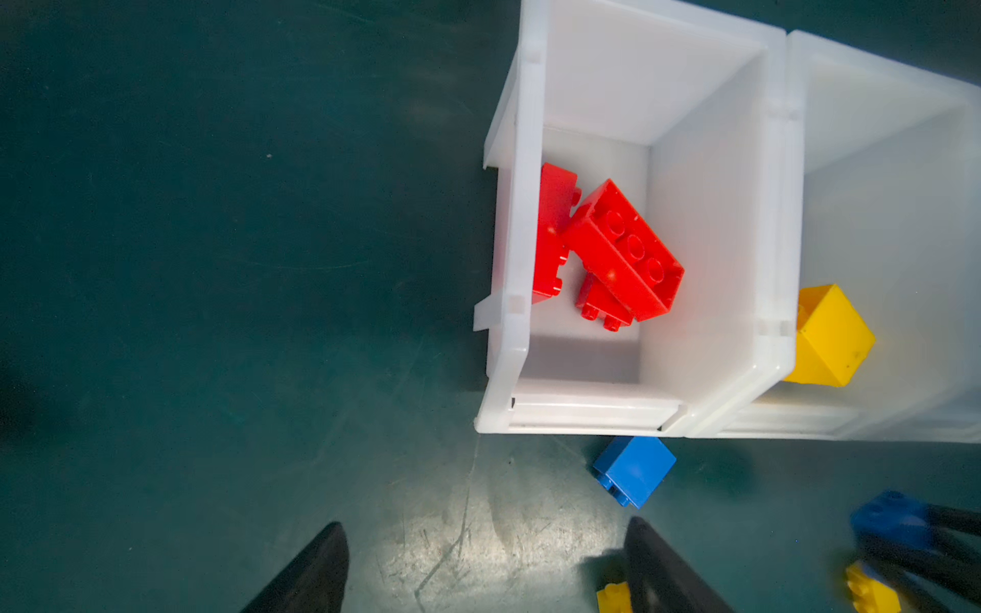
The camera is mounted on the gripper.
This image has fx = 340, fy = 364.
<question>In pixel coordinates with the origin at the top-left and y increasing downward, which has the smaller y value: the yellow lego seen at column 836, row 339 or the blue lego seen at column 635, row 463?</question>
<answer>the yellow lego</answer>
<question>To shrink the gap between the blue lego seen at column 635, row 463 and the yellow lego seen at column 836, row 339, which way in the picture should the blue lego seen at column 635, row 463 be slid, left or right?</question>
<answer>right</answer>
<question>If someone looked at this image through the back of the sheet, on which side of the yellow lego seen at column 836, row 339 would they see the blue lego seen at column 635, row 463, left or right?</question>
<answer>right</answer>
